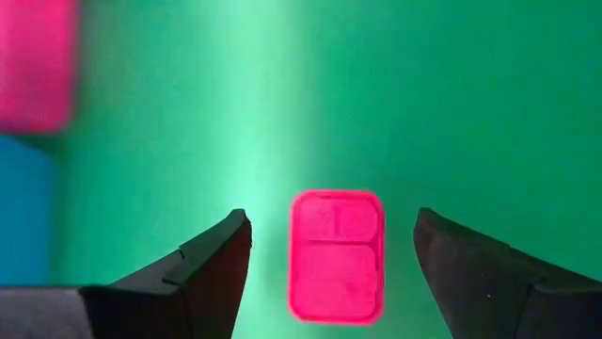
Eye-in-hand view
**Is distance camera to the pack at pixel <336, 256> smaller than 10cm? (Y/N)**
N

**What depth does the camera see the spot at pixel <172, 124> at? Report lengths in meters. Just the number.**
0.258

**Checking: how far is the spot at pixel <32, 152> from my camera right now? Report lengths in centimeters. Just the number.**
23.1

